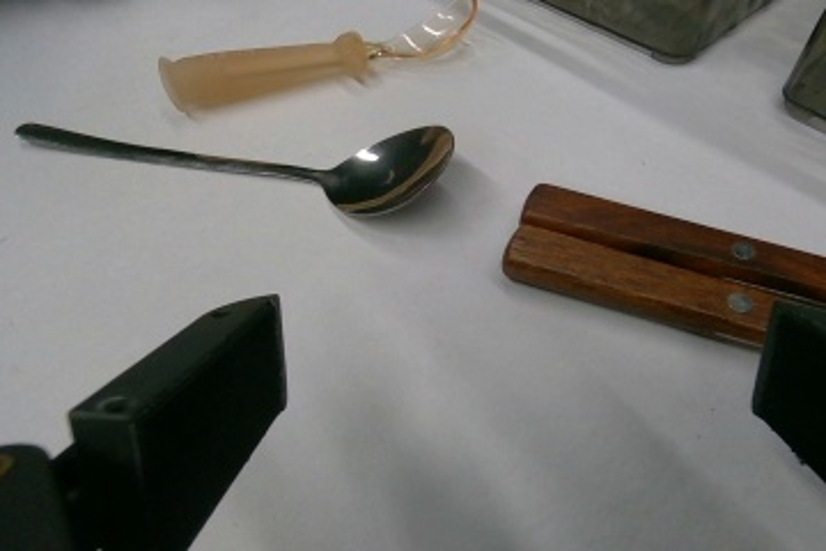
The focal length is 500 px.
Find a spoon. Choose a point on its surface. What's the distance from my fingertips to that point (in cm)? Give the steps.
Where the fingertips would meet: at (507, 304), depth ≈ 11.2 cm
Spoon: at (216, 79), depth ≈ 19.3 cm
Forward = object depth - fingertip depth = 19.3 - 11.2 = 8.1 cm
Right of the fingertips ≈ -10.7 cm
Down from the fingertips ≈ -8.3 cm
Distance = sqrt(forward^2 + right^2 + down^2) = sqrt(8.1^2 + (-10.7)^2 + (-8.3)^2) = 15.8 cm
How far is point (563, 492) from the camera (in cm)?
11.0
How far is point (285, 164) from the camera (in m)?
0.18
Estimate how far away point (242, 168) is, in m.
0.18
